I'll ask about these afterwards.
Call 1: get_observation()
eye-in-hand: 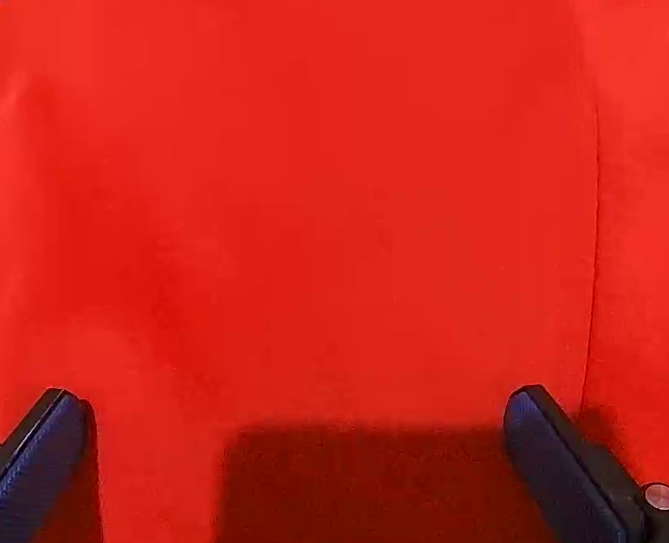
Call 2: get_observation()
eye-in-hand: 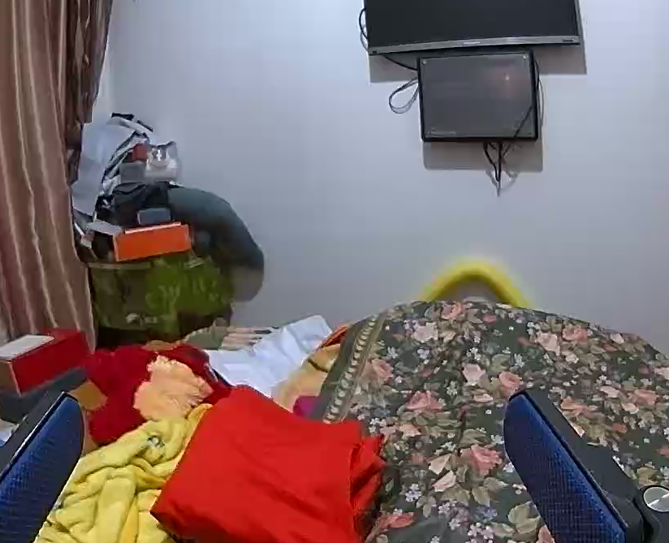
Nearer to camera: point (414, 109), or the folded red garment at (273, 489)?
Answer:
The folded red garment at (273, 489)
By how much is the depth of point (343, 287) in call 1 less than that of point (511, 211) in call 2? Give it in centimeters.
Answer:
152.7 centimeters
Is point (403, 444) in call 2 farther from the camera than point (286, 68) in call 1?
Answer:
Yes
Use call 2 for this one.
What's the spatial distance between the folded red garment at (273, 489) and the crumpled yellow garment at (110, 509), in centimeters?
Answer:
23.2 centimeters
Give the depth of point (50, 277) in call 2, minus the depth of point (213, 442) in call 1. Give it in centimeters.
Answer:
168.5 centimeters
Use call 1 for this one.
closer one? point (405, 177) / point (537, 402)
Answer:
Point (537, 402)
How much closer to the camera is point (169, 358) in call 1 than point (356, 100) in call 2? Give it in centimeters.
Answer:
164.8 centimeters
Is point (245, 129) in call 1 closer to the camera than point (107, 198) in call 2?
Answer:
Yes
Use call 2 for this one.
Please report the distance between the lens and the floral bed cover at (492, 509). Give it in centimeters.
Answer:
51.2 centimeters
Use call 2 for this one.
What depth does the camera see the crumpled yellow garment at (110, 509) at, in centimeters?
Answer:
56.1 centimeters
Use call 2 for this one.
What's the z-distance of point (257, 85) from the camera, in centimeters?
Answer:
190.6 centimeters
